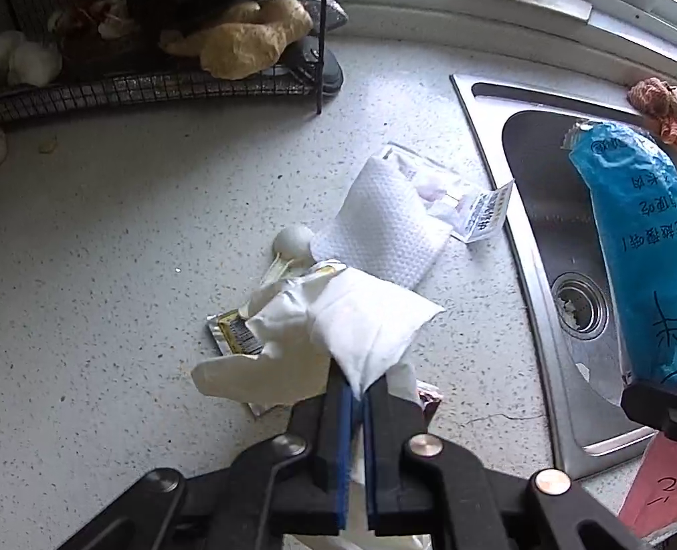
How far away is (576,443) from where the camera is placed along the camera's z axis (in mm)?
231

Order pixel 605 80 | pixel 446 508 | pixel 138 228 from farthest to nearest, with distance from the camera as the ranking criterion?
pixel 605 80
pixel 138 228
pixel 446 508

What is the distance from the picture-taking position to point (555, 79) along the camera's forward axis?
0.429 metres

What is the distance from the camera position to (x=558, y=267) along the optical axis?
532mm

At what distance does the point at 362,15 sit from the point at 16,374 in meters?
0.471

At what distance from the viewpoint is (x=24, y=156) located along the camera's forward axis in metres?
0.302

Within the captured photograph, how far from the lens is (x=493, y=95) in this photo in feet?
1.307

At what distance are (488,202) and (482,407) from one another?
167mm

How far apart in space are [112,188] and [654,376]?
1.201ft

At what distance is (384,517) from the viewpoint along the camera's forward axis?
6.2 cm

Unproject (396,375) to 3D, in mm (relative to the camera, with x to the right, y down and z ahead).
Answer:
(15, 26, 103)

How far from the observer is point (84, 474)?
200 mm

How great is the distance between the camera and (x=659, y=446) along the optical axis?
4.54 inches

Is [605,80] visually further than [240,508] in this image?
Yes

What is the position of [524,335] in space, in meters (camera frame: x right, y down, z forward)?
(0.132, 0.045, 0.270)

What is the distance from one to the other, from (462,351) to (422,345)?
28 mm

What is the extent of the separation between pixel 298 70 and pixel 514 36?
11.49 inches

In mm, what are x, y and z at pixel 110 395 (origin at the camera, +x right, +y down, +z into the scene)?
(-145, 78, 226)

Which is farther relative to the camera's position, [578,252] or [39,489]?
[578,252]

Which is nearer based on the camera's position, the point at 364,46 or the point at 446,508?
the point at 446,508

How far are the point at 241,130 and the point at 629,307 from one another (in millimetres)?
313

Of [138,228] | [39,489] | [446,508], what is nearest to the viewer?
[446,508]

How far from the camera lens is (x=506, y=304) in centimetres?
28.0
